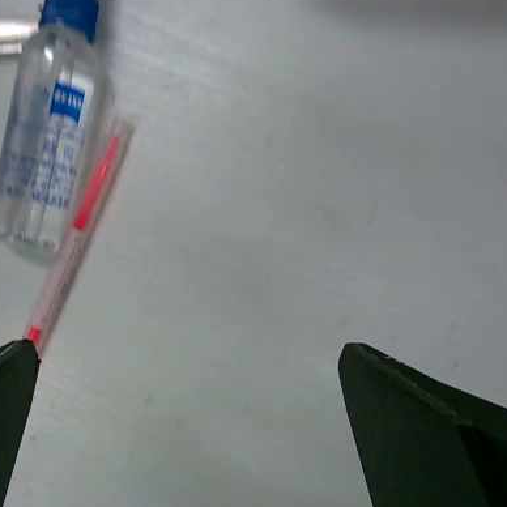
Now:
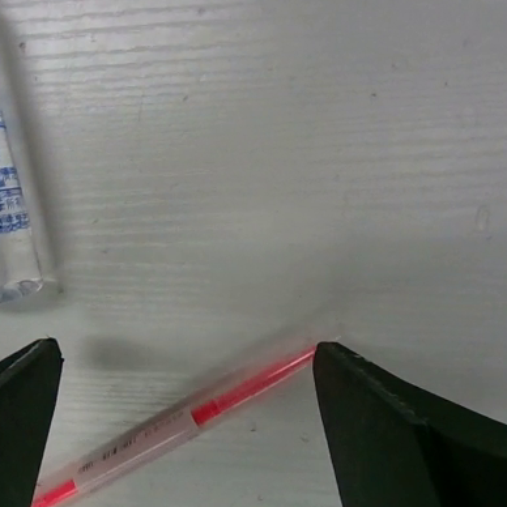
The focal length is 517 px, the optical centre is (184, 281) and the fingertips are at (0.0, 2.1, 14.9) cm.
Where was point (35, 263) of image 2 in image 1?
[60, 232]
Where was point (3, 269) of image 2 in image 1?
[39, 227]
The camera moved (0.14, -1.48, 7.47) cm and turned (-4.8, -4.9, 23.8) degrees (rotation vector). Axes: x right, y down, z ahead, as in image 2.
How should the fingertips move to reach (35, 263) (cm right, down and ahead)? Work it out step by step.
In image 1: (60, 232)
Lens distortion: small
Corrected for the turn = (60, 232) rotated by (4.8, 4.9, -23.8) degrees = (86, 235)
Disparity in x = 86 - 35 = 51 px
Pixels from centre = 86 - 184 = -98 px
Depth = (focal length · move right - pixels from centre · move ahead) / disparity = (517 · 0.14 - (-98) · 7.47) / 51 = (72.38 - (-732.06)) / 51 = 804.44 / 51 = 15.8 cm
Right of the camera = (x - centre x) · depth / focal length = (35 - 184) · 15.8 / 517 = -4.6 cm
Down from the camera = (y - centre y) · depth / focal length = (263 - 281) · 15.8 / 517 = -0.6 cm
Offset = (right, down, depth) - fingertips = (-4.6, -0.6, 15.8) - (0.0, 2.1, 14.9) = (-4.6, -2.7, 0.9) cm
Between the fingers? no
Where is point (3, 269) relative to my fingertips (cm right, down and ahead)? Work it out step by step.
In image 1: (39, 227)
Lens distortion: small
Corrected for the turn = (39, 227) rotated by (4.8, 4.9, -23.8) degrees = (66, 239)
Disparity in x = 66 - 3 = 63 px
Pixels from centre = 66 - 184 = -118 px
Depth = (focal length · move right - pixels from centre · move ahead) / disparity = (517 · 0.14 - (-118) · 7.47) / 63 = (72.38 - (-881.46)) / 63 = 953.84 / 63 = 15.1 cm
Right of the camera = (x - centre x) · depth / focal length = (3 - 184) · 15.1 / 517 = -5.3 cm
Down from the camera = (y - centre y) · depth / focal length = (269 - 281) · 15.1 / 517 = -0.4 cm
Offset = (right, down, depth) - fingertips = (-5.3, -0.4, 15.1) - (0.0, 2.1, 14.9) = (-5.3, -2.5, 0.2) cm
Between the fingers? no
